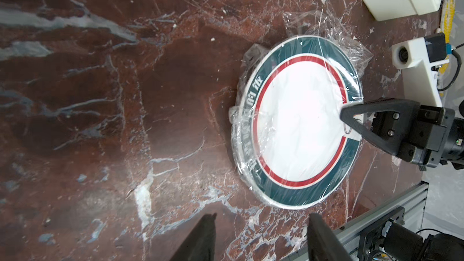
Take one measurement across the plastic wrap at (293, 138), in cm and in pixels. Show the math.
True size ≈ 21.1 cm
Edge pixels: (284, 207), (310, 12)
Apparent size = √((310 - 284)² + (207 - 12)²) = 197 px
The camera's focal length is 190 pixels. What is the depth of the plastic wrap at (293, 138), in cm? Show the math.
Distance from the camera = focal length × true size / apparent size = 190 × 21.1 / 197 = 20.4 cm
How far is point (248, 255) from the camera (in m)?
0.219
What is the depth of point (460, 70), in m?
0.562
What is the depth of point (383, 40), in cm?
33.6
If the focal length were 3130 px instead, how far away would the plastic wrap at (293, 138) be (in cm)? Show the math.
Distance from the camera = focal length × true size / apparent size = 3130 × 21.1 / 197 = 335.2 cm
